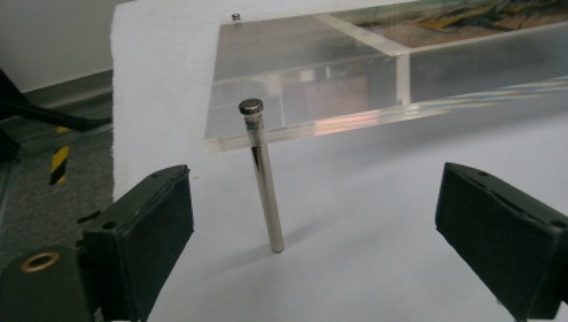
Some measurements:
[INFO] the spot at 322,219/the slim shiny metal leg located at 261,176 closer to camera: The slim shiny metal leg located at 261,176.
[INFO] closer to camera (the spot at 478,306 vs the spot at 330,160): The spot at 478,306.
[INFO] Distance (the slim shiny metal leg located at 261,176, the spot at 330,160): 66 mm.
